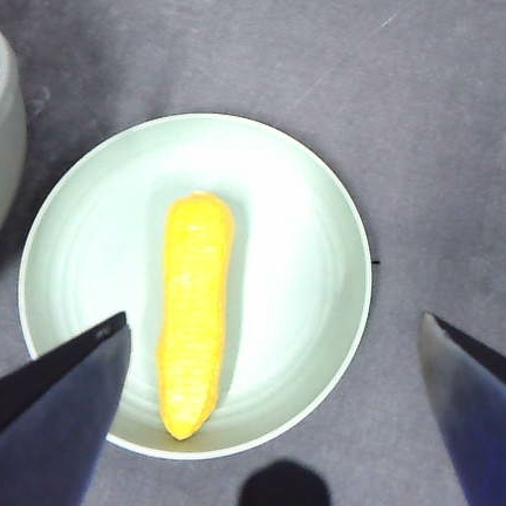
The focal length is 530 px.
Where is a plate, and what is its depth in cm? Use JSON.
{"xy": [302, 284], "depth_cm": 32.4}
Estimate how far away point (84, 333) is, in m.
0.114
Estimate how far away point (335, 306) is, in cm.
31.7
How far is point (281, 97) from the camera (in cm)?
36.6
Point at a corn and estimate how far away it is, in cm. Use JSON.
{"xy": [193, 312], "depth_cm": 28.4}
